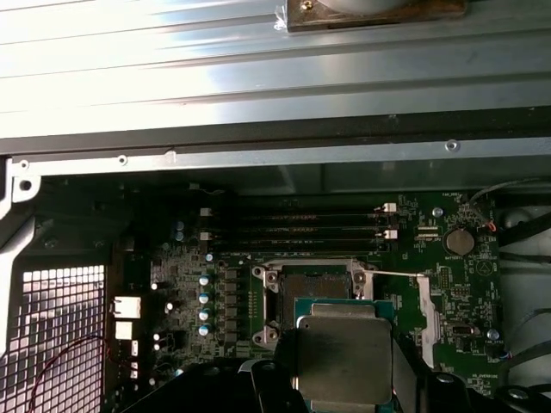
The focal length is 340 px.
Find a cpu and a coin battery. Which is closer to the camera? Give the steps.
Cpu: at (344, 348), depth ≈ 14.5 cm
Coin battery: at (461, 242), depth ≈ 25.9 cm
Compare the depths: 14.5 < 25.9
Closer to the camera: cpu
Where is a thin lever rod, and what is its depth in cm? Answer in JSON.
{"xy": [392, 274], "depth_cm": 26.9}
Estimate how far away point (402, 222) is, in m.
0.27
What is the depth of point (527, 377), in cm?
26.0
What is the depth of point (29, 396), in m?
0.20
